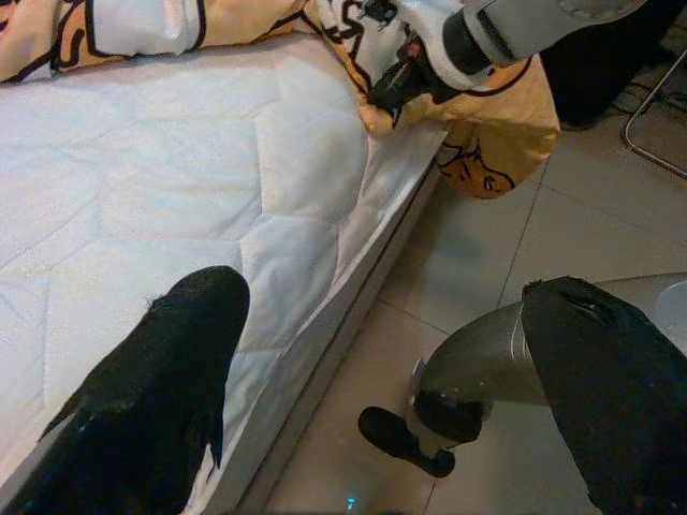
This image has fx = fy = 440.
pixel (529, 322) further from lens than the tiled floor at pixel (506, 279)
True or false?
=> False
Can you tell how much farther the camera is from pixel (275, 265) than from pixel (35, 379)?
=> 9.1 cm more distance.
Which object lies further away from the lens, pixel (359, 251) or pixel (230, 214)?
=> I think pixel (359, 251).
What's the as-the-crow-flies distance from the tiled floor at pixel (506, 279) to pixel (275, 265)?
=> Roughly 79.8 cm.
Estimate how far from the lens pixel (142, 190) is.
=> About 32.4 cm.
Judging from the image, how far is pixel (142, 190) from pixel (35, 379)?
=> Looks like 14.4 cm.
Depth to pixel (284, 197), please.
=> 36.2 cm.
